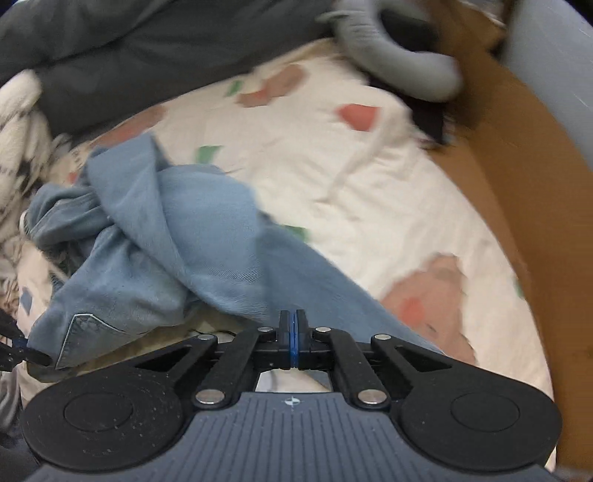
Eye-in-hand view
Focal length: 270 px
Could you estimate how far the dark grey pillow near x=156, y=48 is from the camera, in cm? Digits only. 40.9
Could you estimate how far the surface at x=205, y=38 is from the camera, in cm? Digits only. 42.5
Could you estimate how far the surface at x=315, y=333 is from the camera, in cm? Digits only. 10.5
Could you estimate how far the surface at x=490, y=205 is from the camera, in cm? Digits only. 44.0
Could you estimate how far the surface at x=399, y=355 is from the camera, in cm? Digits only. 7.7
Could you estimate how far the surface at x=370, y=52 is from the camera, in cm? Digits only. 39.9
